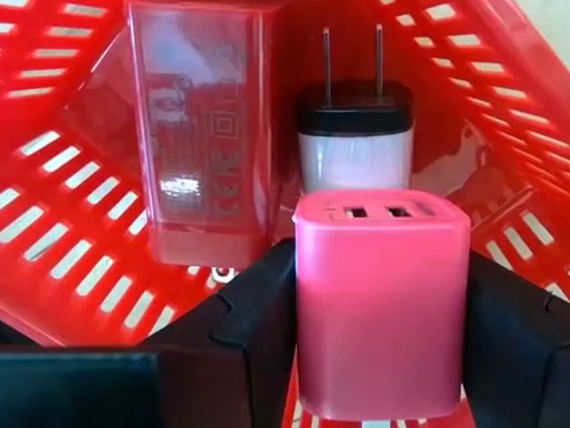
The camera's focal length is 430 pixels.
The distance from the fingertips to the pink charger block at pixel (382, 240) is 34 millimeters.
